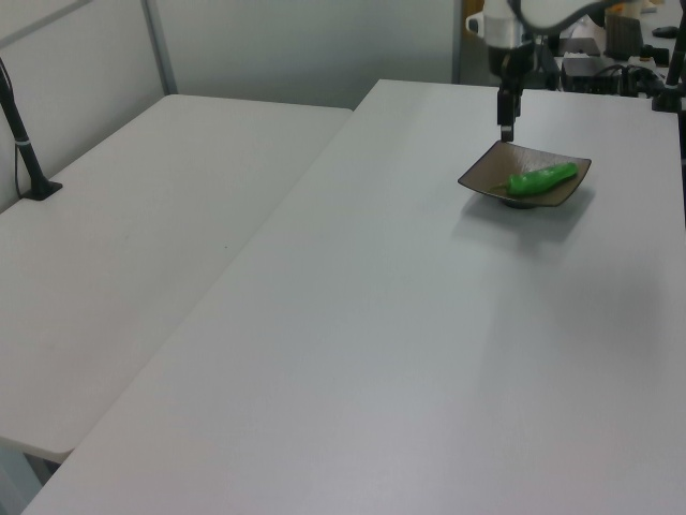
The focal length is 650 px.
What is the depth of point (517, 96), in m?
1.13
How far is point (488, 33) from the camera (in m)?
1.07
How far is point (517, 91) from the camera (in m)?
1.13
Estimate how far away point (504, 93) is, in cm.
109.2
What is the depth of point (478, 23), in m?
1.10
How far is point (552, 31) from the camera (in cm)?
93.5
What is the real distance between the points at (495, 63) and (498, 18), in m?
0.08
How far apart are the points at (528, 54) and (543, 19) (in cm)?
16.8
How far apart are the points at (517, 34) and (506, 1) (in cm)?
5.6
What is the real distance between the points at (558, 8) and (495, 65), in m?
0.21
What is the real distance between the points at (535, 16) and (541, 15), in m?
0.009
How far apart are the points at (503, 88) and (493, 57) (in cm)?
5.5
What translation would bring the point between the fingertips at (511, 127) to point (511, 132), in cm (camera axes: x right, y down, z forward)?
-1.2, 1.9, -4.8
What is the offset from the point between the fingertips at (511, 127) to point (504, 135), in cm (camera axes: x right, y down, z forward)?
-2.5, 2.5, -4.7
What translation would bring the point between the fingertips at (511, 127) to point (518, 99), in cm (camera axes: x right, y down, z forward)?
-0.8, -3.3, -7.5
